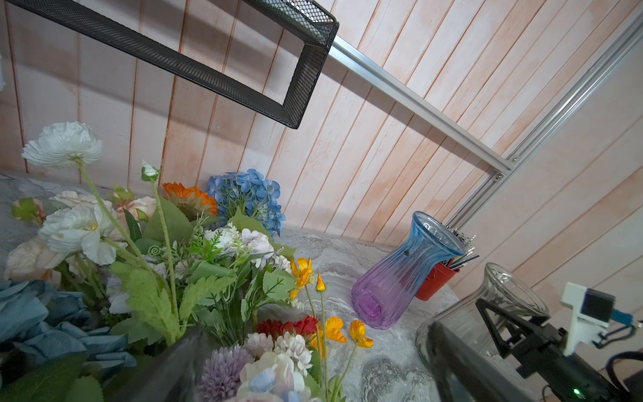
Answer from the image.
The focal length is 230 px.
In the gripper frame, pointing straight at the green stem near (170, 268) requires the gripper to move down.
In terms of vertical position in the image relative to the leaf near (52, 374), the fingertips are further up.
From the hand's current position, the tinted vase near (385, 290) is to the right.
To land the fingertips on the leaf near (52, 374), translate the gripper 6.9 inches left, 2.9 inches down and 1.1 inches forward.
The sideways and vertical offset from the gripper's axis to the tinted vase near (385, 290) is 5.4 inches right and 9.2 inches down.
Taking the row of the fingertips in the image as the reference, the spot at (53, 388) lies below it.
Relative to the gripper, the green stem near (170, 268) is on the left.
